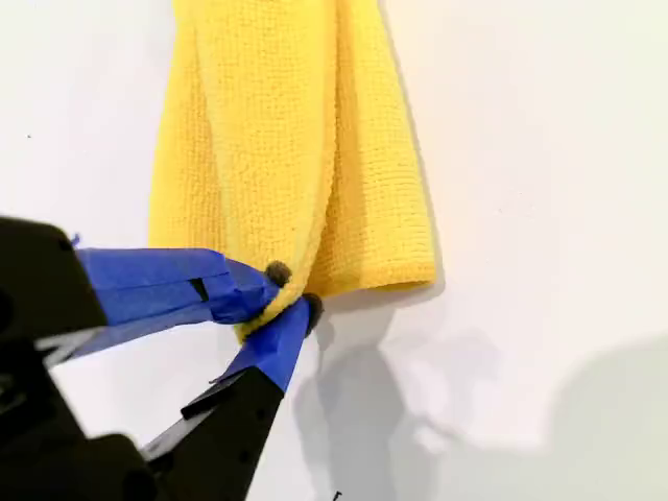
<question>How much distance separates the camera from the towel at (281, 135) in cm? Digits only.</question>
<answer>16.0</answer>
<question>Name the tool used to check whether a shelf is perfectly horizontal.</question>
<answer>A spirit level</answer>
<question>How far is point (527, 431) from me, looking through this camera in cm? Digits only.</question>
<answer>14.9</answer>
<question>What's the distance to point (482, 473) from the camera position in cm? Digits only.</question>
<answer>15.6</answer>
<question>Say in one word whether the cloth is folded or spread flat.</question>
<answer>Folded</answer>
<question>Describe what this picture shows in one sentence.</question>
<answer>A black gripper with blue-wrapped fingers is pinching part of a yellow cloth that lies on a white surface.</answer>
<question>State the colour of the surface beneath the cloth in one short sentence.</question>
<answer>The surface is white.</answer>
